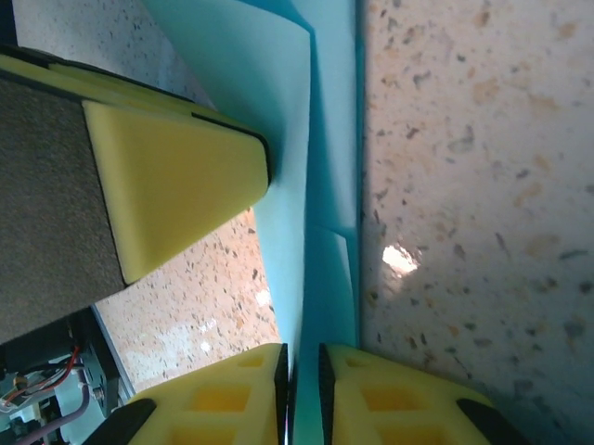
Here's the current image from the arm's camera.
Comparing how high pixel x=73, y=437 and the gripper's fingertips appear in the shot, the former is lower.
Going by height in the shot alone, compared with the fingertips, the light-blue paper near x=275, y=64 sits higher.
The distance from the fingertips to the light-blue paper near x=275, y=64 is 7.5cm.
